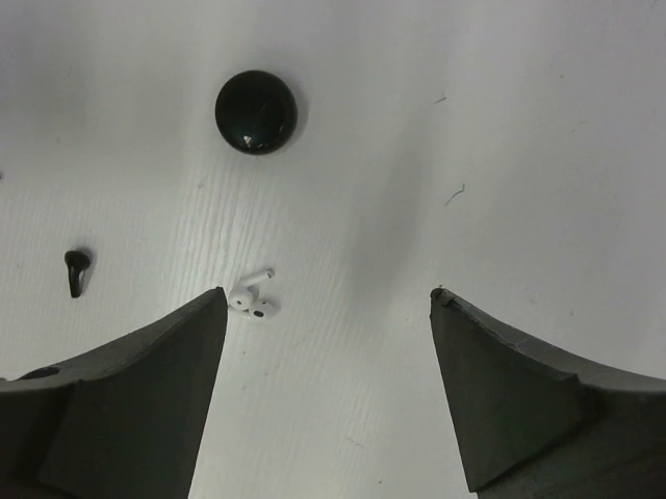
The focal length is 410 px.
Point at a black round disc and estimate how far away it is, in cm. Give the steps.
Position in the image: (255, 106)
Edge pixels: (256, 71), (256, 154)
Apparent size = 154 - 71 = 83 px
Physical size ≈ 4.8 cm
Depth = focal length * physical size / apparent size = 410 * 4.8 / 83 = 23.7 cm
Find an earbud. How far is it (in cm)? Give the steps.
Position in the image: (241, 296)
Edge pixels: (234, 307), (262, 270)
Apparent size = sqrt((262 - 234)^2 + (307 - 270)^2) = 46 px
Physical size ≈ 3.2 cm
Depth = focal length * physical size / apparent size = 410 * 3.2 / 46 = 28.5 cm
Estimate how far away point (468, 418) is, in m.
0.109
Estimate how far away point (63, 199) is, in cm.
26.7
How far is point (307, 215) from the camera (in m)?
0.259
